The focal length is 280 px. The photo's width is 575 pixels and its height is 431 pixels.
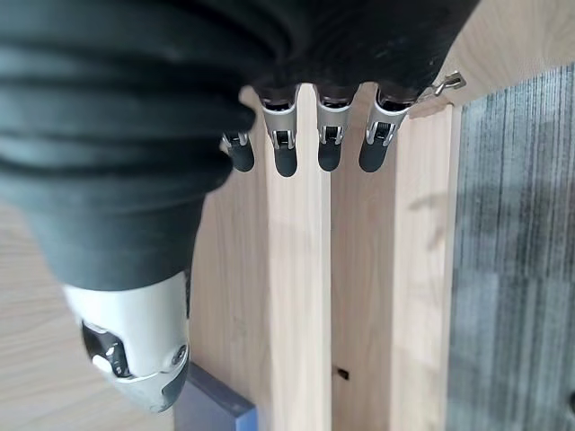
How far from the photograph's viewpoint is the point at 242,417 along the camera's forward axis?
408 mm

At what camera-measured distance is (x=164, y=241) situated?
0.173 ft

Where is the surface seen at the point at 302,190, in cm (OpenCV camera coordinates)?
(3.4, -4.7, 34.2)

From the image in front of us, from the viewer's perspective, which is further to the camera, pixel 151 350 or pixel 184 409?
pixel 184 409

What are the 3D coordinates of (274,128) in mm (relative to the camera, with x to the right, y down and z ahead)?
(0, -48, 136)

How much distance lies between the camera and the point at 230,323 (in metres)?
0.480

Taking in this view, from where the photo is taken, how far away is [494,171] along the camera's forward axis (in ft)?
1.859

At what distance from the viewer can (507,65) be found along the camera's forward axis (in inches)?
16.65

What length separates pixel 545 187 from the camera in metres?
0.512

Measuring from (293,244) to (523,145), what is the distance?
0.510 meters

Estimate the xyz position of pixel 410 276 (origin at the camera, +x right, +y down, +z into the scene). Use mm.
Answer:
(302, 105, 628)

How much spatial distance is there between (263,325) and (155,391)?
0.365 m

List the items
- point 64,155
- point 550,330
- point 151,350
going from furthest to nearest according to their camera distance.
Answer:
point 550,330, point 151,350, point 64,155

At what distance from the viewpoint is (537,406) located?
534 mm

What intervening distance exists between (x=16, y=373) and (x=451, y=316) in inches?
31.40

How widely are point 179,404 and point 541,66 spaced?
852mm

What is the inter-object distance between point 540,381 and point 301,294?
549mm

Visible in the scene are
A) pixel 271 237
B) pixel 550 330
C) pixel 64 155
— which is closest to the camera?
pixel 64 155

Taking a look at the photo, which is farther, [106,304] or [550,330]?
[550,330]

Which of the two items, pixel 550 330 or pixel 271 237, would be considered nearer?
pixel 271 237

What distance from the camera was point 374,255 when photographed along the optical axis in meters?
0.682

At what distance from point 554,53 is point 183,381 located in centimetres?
61.4

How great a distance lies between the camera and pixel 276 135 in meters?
0.143
